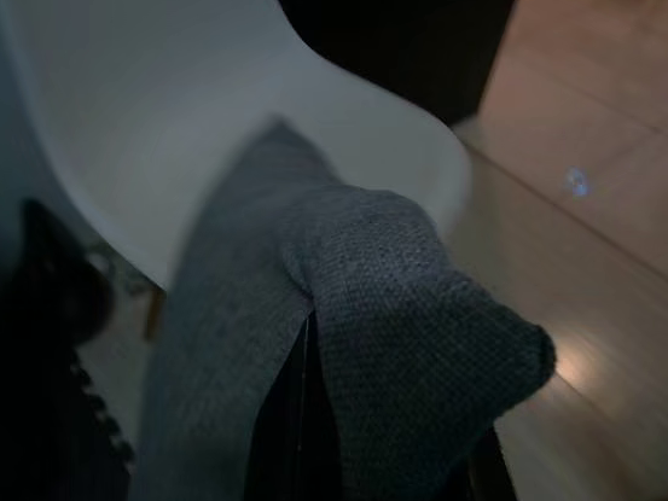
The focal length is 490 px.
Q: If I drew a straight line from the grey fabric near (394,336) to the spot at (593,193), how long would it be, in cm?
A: about 134.3 centimetres
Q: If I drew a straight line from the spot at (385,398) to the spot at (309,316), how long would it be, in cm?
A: about 3.4 centimetres
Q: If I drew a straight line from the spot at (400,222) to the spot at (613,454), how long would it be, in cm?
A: about 96.3 centimetres
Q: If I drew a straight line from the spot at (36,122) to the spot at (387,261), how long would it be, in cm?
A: about 54.3 centimetres
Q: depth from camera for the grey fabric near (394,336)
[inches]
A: about 2.6 inches
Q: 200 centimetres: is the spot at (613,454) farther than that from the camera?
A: no
